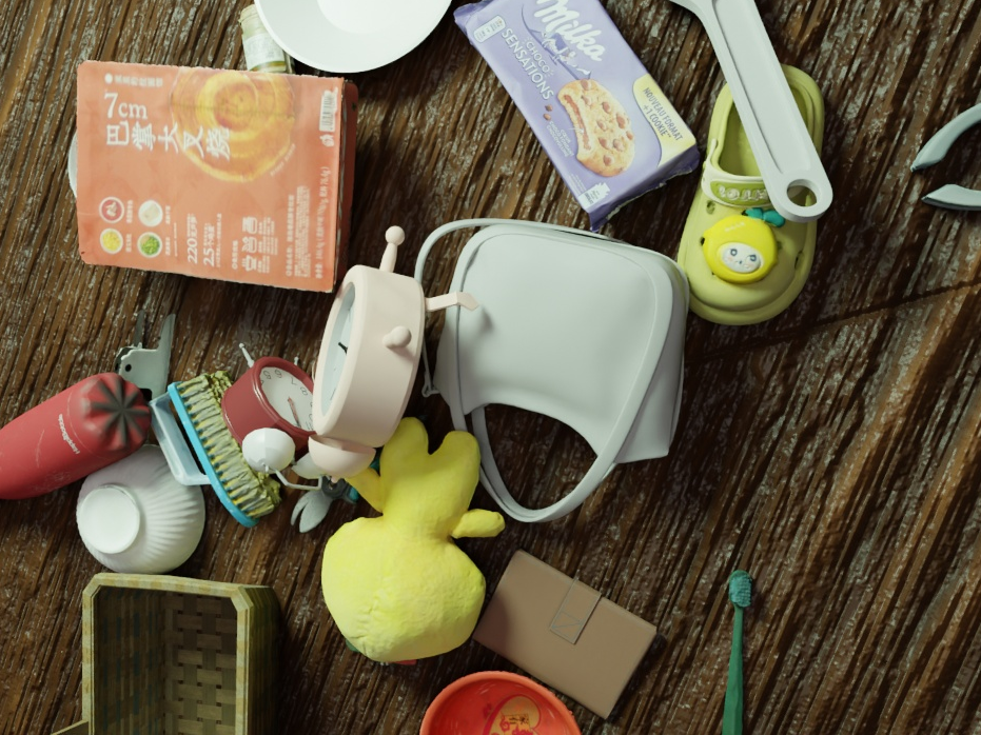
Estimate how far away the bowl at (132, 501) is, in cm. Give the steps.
Edge pixels: (75, 509), (205, 509)
Actual span across the view ≈ 11.4 cm
Span in the image = 205 - 75 = 130 px
Focal length ≈ 970 px
Distance = focal length × actual span / span in the image = 970 × 11.4 / 130 = 85.1 cm
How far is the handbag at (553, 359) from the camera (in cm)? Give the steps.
Edge pixels: (546, 223), (546, 521)
Actual span across the view ≈ 22.7 cm
Span in the image = 521 - 223 = 298 px
Distance = focal length × actual span / span in the image = 970 × 22.7 / 298 = 73.9 cm
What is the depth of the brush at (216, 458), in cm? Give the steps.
Edge pixels: (190, 379), (256, 523)
Actual span across the view ≈ 13.5 cm
Span in the image = √((256 - 190)² + (523 - 379)²) = 158 px
Distance = focal length × actual span / span in the image = 970 × 13.5 / 158 = 82.9 cm
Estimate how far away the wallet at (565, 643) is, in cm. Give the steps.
Edge pixels: (493, 592), (632, 675)
Actual span across the view ≈ 12.6 cm
Span in the image = √((632 - 493)² + (675 - 592)²) = 162 px
Distance = focal length × actual span / span in the image = 970 × 12.6 / 162 = 75.4 cm
